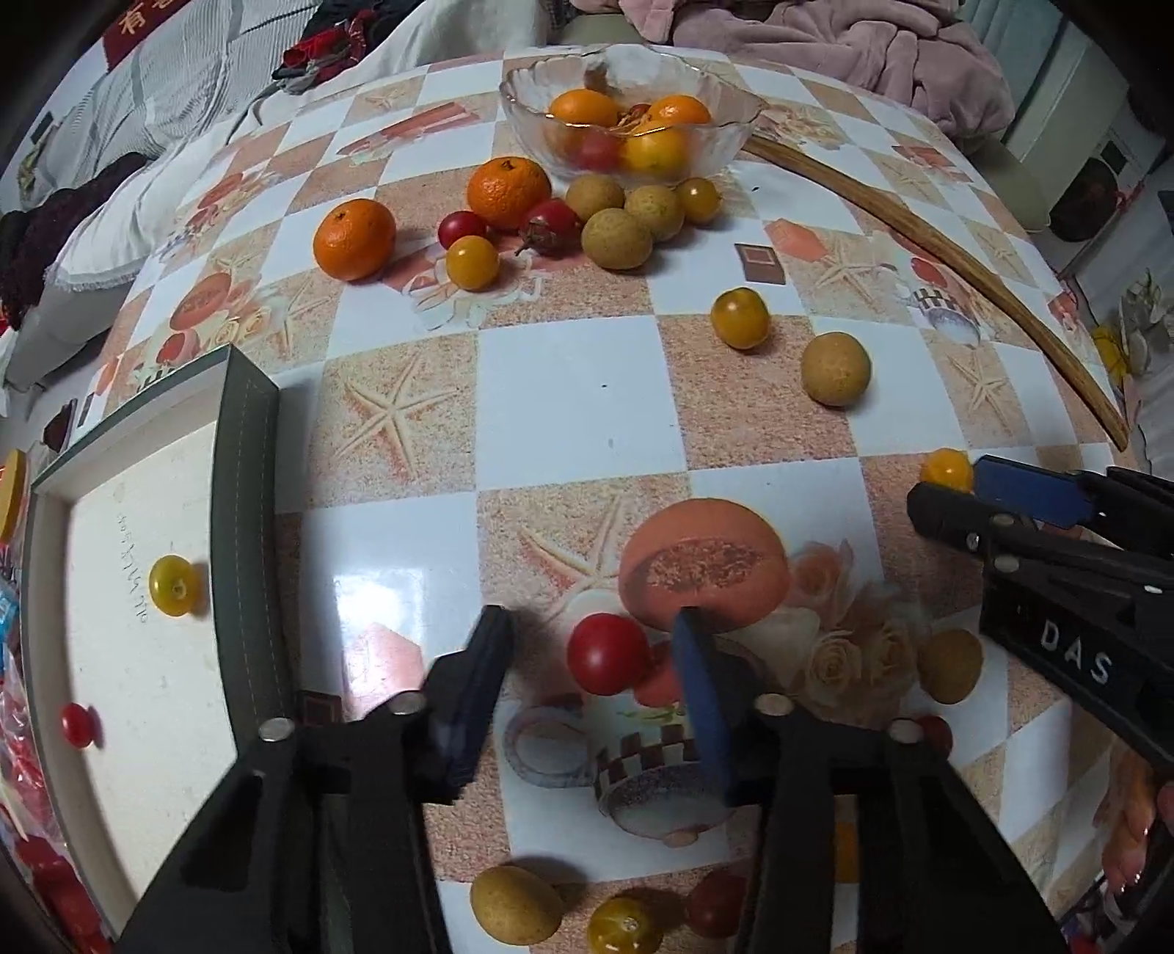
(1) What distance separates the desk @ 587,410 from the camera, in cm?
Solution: 14.6 centimetres
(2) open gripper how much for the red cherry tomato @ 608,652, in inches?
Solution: 0.9 inches
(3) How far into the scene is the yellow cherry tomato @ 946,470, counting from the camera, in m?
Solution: 0.125 metres
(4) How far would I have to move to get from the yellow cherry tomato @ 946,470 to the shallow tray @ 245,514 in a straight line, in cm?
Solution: 23.9 centimetres
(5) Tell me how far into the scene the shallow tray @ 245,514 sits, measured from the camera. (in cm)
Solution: 11.5 centimetres
